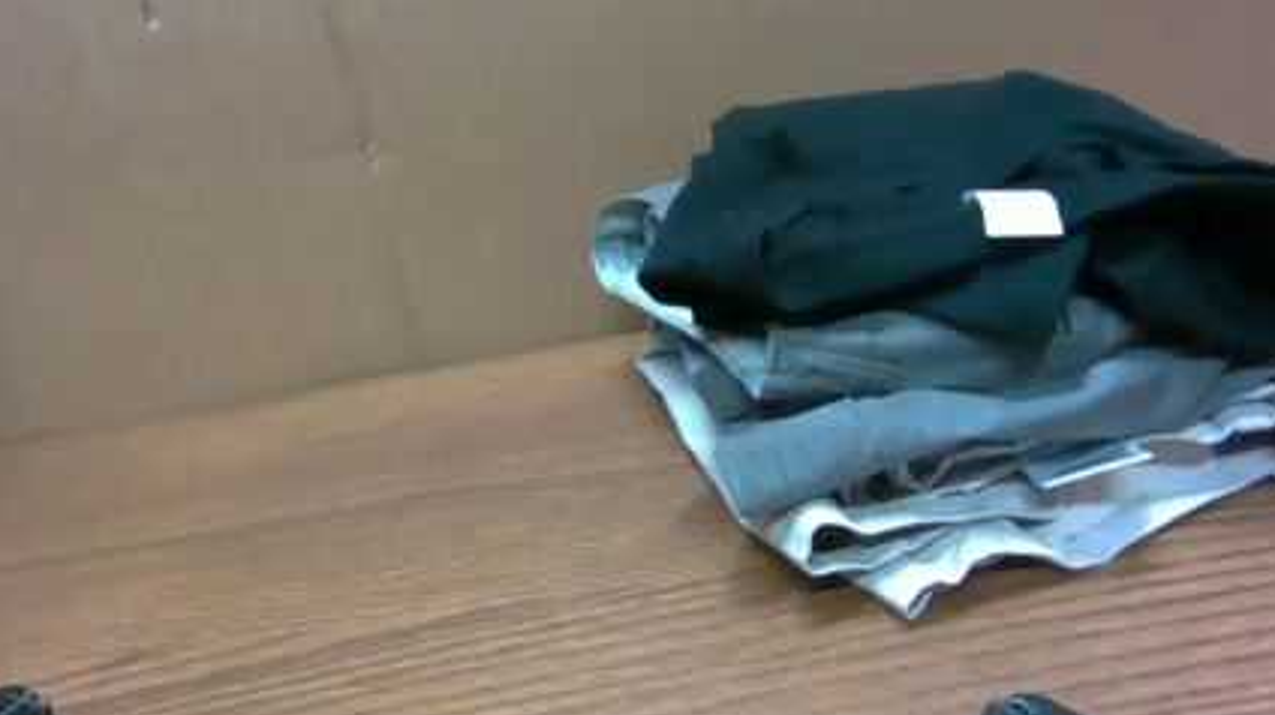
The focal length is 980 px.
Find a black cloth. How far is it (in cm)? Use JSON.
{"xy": [819, 229], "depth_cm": 37.1}
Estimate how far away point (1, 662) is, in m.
0.45
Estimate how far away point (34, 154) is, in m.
0.59
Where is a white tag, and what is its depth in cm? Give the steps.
Position in the image: (1020, 208)
Edges: (981, 213), (1056, 213)
Size in the image = 1056 - 981 = 75 px
True size ≈ 2.6 cm
Depth = focal length × true size / size in the image = 980 × 2.6 / 75 = 34.0 cm
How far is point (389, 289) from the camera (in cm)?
62.8
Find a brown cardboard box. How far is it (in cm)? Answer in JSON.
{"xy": [79, 139], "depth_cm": 58.6}
